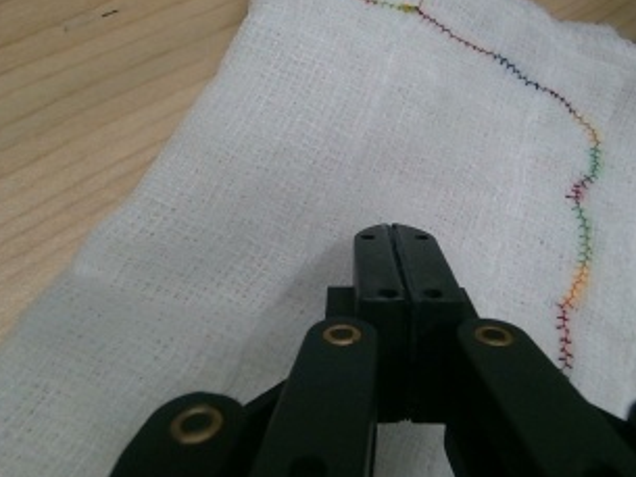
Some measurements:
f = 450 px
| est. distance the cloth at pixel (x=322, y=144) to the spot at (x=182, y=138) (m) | 0.039 |
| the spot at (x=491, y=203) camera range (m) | 0.137 |
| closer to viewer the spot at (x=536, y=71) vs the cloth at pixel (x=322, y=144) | cloth at pixel (x=322, y=144) |
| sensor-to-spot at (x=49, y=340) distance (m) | 0.104 |
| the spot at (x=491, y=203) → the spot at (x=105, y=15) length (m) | 0.131 |
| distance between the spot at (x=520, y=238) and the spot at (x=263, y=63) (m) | 0.094 |
